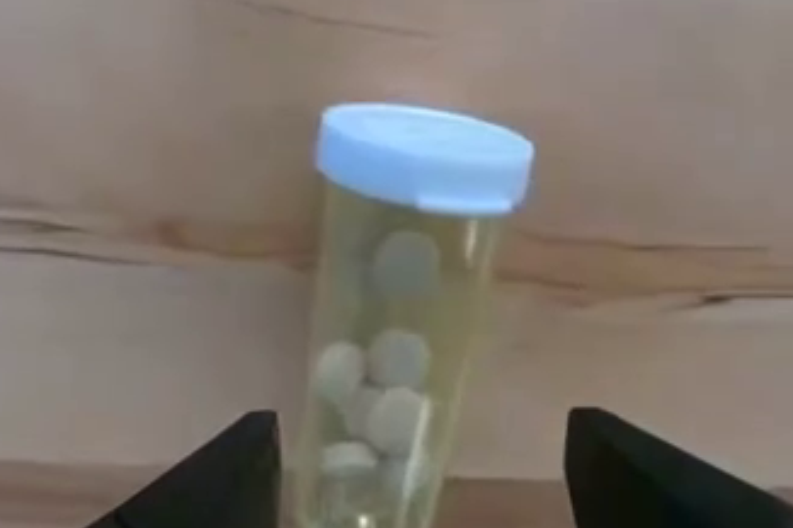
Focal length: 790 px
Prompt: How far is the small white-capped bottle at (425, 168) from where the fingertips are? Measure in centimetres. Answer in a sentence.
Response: The gap from the gripper tips to the small white-capped bottle is around 3.9 cm.

